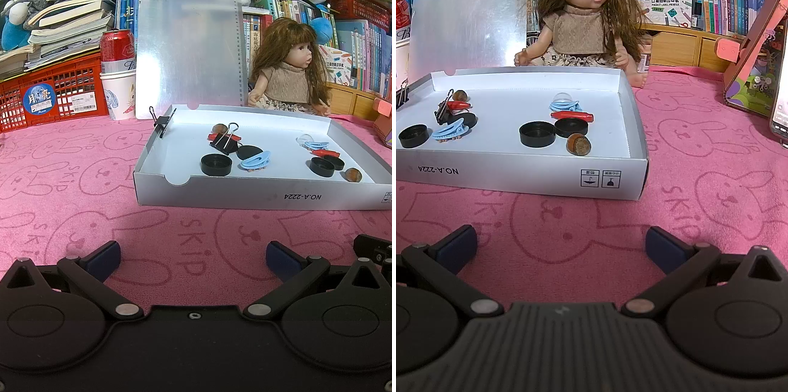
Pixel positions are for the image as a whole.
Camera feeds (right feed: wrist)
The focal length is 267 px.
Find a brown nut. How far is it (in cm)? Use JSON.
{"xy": [578, 145], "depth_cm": 22.0}
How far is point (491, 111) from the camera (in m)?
0.306
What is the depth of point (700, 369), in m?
0.034
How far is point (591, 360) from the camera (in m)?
0.040
